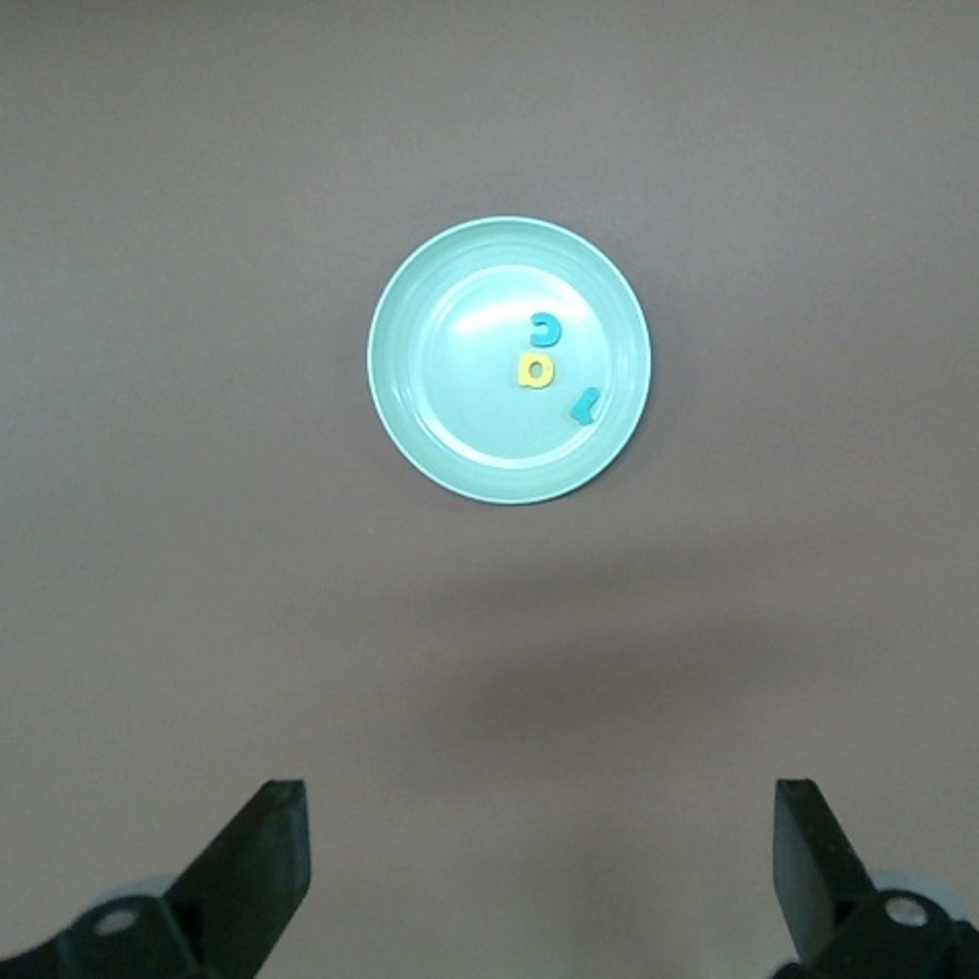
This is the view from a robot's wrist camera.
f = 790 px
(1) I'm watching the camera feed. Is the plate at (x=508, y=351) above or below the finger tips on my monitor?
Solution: The plate at (x=508, y=351) appears above the finger tips in the 2D image.
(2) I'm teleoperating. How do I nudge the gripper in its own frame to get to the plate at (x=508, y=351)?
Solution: Move 2.0in left, 5.2in up and 16.3in forward.
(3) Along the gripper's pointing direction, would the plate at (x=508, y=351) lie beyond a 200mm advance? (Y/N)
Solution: Y.
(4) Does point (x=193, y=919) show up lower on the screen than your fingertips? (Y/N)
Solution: Y.
